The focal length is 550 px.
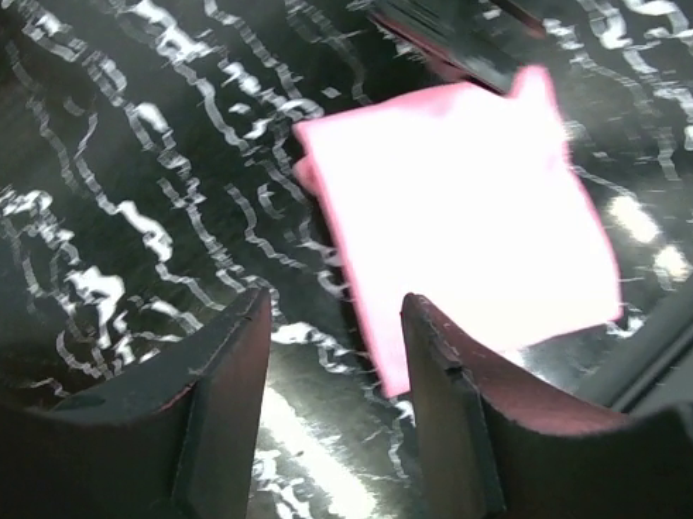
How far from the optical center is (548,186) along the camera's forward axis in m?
0.403

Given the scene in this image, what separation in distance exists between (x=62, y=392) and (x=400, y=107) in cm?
31.2

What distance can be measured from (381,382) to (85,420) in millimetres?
335

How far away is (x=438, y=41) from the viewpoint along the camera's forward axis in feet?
0.913

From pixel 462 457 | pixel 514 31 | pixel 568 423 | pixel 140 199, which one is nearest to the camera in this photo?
pixel 568 423

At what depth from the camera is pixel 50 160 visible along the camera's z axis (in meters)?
0.389

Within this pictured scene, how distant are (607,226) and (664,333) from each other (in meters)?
0.095

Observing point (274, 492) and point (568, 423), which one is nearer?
point (568, 423)

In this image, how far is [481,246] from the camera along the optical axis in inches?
15.69

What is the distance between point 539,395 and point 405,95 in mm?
347

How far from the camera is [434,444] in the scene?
11.2 cm

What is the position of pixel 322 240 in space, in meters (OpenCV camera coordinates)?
(-0.018, -0.014, 0.406)

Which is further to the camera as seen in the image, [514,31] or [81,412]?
[514,31]

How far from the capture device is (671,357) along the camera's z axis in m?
0.429

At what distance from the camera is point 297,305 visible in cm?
40.2

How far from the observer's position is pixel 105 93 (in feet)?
1.291

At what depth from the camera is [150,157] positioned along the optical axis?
1.297ft

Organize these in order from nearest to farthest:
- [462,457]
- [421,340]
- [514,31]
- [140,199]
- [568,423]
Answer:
[568,423] → [462,457] → [421,340] → [140,199] → [514,31]

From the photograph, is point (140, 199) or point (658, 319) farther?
point (658, 319)

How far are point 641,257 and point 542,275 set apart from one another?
0.093 metres

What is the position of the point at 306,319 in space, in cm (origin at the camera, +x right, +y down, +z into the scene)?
(-2.9, 4.3, 40.2)

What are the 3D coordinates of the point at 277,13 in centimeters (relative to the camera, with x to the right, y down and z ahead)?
(-5.2, -18.6, 40.7)

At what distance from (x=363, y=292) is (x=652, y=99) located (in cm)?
28.2
